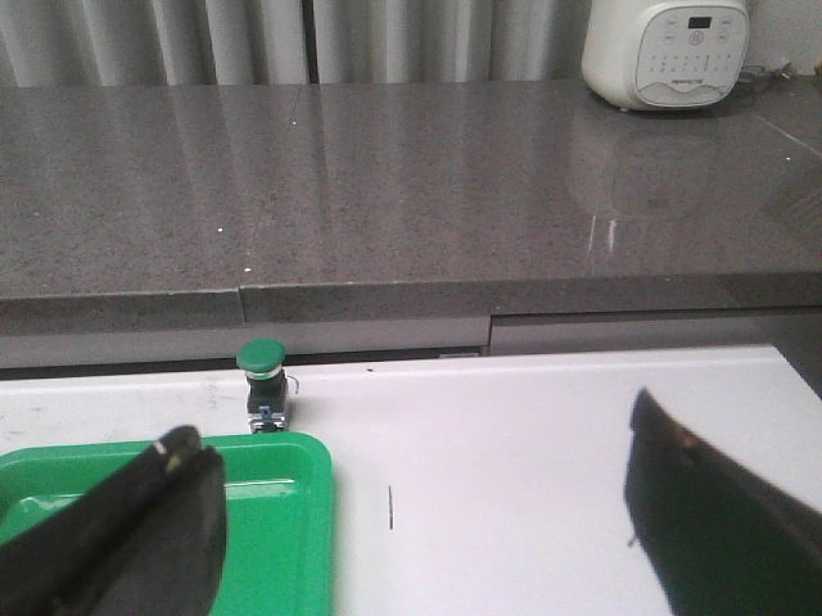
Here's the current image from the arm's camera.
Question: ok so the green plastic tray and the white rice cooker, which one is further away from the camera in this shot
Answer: the white rice cooker

